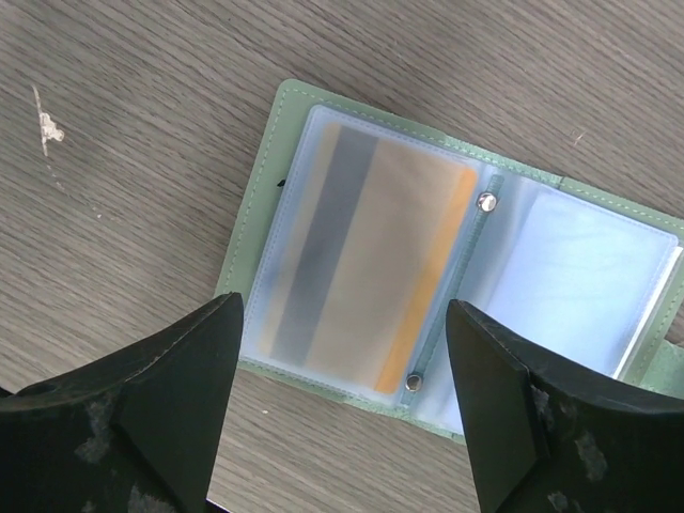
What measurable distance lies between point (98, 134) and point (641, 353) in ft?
0.694

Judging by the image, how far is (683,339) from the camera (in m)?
0.170

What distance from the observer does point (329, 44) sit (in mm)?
156

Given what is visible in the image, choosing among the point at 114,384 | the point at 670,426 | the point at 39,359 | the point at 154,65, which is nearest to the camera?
the point at 670,426

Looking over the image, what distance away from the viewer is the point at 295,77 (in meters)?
0.158

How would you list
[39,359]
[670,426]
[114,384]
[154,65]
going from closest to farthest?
[670,426], [114,384], [154,65], [39,359]

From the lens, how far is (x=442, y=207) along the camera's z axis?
0.532ft

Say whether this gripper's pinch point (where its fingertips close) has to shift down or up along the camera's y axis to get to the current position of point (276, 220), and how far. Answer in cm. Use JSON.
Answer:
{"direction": "up", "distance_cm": 3.0}

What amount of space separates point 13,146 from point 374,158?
5.07 inches

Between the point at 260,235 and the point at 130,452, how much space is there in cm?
9.9

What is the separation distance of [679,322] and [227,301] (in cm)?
16.4

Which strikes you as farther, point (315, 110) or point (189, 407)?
point (315, 110)

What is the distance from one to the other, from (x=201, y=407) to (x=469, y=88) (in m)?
0.131

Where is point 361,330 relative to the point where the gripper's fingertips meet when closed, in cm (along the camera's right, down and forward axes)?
(0.8, 1.0, 2.1)

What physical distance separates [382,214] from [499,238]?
0.042 m

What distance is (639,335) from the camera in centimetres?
16.5

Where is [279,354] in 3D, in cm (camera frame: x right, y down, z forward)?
(-2.4, 3.7, 17.5)

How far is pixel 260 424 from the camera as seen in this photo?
181mm

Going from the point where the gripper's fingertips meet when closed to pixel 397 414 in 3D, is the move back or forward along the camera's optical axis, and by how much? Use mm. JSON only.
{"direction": "forward", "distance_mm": 25}

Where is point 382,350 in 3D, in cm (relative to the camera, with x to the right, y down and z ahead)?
(1.5, 3.5, 17.1)

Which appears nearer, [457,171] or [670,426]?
[670,426]

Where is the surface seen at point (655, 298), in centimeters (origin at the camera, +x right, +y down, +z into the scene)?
(11.2, 1.5, 16.3)

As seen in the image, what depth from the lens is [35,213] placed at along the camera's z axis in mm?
169

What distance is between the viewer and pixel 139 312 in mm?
174

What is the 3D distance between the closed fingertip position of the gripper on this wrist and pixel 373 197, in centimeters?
4.3

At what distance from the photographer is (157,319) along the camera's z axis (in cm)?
17.5
